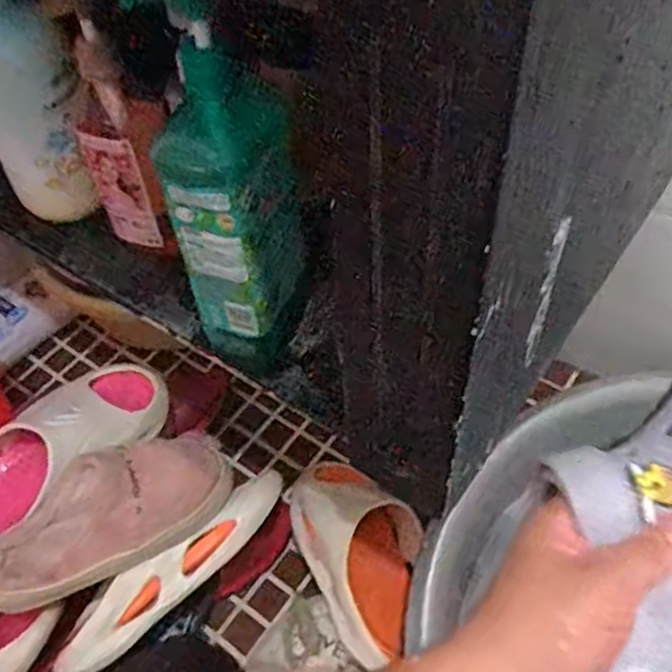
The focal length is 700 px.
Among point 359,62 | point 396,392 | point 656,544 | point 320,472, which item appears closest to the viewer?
point 656,544

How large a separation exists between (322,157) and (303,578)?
519mm

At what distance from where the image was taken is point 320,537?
0.731 meters

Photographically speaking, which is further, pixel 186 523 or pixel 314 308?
pixel 186 523

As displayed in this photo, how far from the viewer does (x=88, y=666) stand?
62.7 centimetres

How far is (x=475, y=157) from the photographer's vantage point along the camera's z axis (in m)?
0.575

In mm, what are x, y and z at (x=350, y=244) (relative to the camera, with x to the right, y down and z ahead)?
(11, -72, 548)

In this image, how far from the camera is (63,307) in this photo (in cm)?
106.5

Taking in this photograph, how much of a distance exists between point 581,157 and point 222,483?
1.476ft

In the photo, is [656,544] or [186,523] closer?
[656,544]

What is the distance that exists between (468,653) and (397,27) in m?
0.398

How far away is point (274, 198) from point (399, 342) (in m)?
0.190

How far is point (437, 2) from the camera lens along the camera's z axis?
496 millimetres

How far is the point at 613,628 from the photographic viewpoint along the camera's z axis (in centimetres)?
28.7

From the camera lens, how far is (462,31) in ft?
1.705

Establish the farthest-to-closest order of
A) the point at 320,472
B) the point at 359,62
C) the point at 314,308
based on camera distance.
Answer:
the point at 320,472
the point at 314,308
the point at 359,62

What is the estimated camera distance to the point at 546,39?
1.804 feet

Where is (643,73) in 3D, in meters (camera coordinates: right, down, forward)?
(0.255, -0.218, 0.581)

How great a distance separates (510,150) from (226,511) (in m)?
0.429

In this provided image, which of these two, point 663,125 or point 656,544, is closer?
point 656,544

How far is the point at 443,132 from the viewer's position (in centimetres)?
55.1

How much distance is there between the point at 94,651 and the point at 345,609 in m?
0.231

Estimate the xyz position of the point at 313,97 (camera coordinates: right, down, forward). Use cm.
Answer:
(-1.5, -15.9, 46.6)
